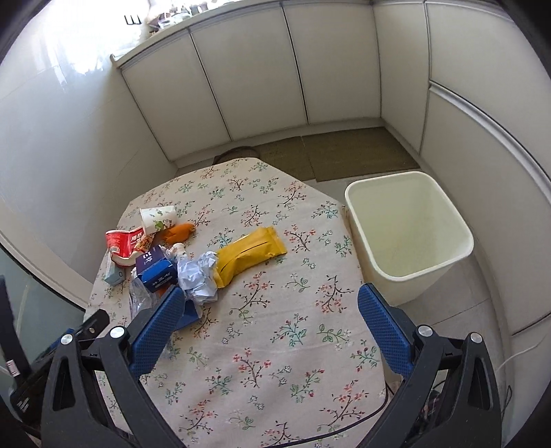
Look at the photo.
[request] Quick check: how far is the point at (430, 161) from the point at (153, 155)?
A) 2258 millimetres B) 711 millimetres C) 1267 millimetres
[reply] C
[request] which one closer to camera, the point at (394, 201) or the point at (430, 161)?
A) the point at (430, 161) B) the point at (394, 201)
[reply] B
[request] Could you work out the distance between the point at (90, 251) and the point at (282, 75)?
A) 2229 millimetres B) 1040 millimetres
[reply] B
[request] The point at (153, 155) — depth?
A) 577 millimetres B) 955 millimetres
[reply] B
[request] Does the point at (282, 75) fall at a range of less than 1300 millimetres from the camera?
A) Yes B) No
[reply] A
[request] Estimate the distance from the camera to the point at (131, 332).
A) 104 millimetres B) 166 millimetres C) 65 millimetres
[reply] C
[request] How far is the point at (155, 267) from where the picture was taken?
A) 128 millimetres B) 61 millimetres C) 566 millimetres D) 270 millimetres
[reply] D
